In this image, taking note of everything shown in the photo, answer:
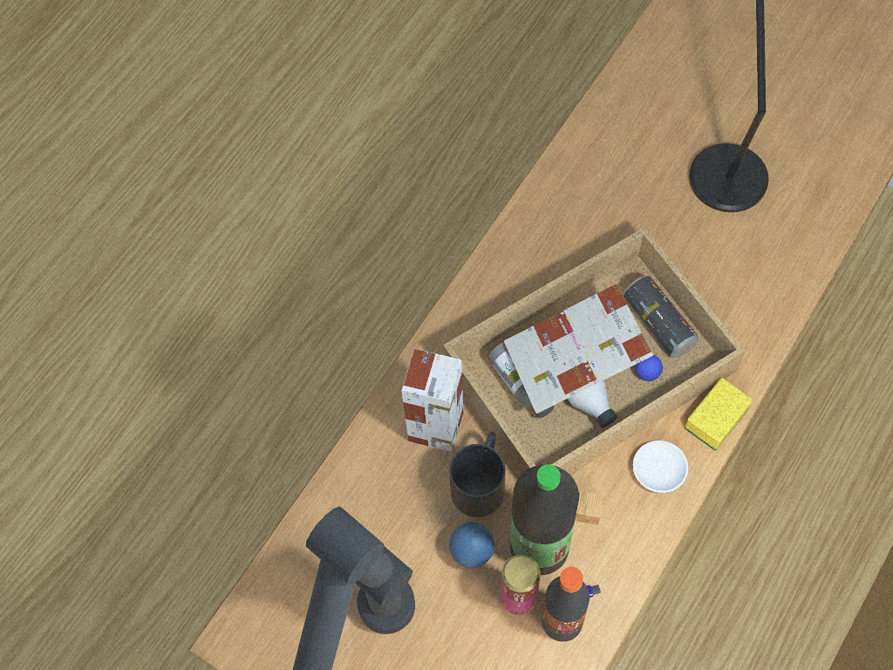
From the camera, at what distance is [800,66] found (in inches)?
93.72

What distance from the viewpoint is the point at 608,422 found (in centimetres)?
206.5

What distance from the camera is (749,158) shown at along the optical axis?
2.280m

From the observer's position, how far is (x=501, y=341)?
216.1 cm

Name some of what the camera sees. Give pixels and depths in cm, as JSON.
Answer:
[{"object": "ball", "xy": [649, 368], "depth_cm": 209.0}, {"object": "mug", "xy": [478, 478], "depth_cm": 206.1}]

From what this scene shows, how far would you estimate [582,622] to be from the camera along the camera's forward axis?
190.9 centimetres

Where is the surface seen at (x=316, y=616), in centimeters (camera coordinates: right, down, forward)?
(-15.7, 34.1, 164.3)

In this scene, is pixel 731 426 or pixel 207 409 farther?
pixel 207 409

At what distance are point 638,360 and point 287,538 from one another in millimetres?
588

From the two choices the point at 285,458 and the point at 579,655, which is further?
the point at 285,458

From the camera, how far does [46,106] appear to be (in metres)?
3.261

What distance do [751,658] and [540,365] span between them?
95.0 cm

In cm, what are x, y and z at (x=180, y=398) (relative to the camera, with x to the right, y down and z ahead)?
(-57.2, 13.6, 292.2)

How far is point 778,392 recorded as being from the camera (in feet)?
9.493

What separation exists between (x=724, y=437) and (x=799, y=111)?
0.640m

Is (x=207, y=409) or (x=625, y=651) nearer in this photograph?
(x=625, y=651)

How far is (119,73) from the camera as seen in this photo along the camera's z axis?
10.820 feet

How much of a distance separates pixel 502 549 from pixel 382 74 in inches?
62.81
